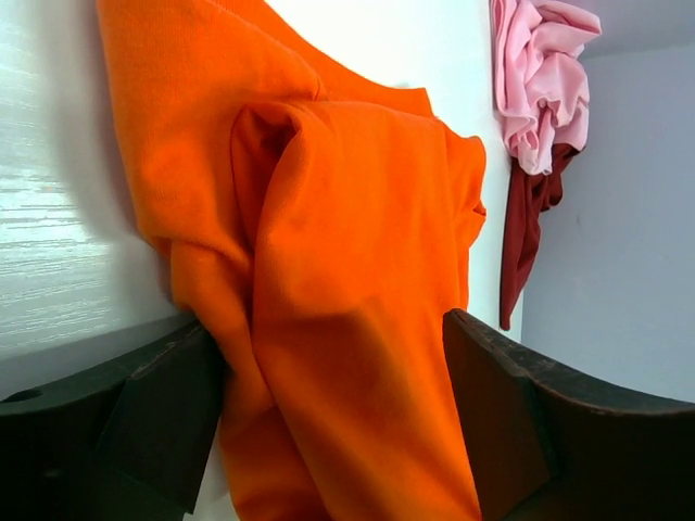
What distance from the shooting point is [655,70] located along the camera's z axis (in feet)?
2.07

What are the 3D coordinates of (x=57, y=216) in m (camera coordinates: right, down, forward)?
(-0.070, -0.012, 0.101)

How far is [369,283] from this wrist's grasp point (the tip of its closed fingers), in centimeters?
1.7

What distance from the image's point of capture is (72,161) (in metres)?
0.10

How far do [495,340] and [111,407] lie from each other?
0.09 metres

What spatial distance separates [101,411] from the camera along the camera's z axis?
76 mm

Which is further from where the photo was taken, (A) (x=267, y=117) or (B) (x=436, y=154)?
(B) (x=436, y=154)

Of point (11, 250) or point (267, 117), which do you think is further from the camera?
point (267, 117)

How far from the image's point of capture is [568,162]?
2.141 ft

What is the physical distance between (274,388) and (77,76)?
0.318 feet

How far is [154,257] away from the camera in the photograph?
0.12 metres

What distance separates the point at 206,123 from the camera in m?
0.11

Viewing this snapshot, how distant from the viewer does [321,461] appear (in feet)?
0.42

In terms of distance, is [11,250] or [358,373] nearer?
[11,250]

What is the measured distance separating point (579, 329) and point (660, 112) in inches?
14.09

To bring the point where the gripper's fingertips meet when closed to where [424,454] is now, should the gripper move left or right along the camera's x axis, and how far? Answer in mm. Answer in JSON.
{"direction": "right", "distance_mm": 31}

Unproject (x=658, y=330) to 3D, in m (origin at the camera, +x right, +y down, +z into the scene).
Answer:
(0.484, 0.100, 0.660)

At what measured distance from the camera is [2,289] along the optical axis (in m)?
0.09

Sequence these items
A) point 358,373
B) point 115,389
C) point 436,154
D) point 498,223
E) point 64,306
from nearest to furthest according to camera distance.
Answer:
point 115,389 < point 64,306 < point 358,373 < point 436,154 < point 498,223

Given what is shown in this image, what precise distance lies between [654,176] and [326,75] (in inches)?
26.30

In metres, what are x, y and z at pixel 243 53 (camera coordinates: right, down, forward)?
(-0.028, -0.056, 0.110)

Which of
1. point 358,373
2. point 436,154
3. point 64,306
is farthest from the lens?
point 436,154

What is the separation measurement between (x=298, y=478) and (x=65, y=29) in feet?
0.45

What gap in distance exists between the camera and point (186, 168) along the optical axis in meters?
0.11

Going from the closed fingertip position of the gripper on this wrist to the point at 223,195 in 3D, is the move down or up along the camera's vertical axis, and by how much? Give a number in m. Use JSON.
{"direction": "up", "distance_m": 0.036}

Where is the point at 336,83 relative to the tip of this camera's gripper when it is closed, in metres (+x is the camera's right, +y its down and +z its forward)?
(-0.001, -0.098, 0.038)

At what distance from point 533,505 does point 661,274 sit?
0.73m
